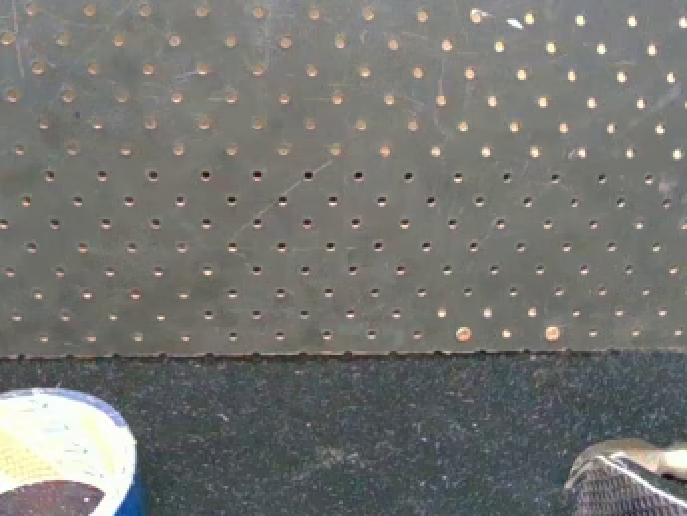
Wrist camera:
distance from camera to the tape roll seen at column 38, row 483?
roughly 10.8 inches
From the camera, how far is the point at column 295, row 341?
roughly 14.2 inches
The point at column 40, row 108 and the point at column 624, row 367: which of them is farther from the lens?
the point at column 624, row 367
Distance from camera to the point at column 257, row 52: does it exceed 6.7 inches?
yep
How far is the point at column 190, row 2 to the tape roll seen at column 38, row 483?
roughly 8.8 inches
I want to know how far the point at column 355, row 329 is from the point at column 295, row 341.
roughly 1.3 inches
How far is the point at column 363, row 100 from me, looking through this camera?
roughly 12.5 inches
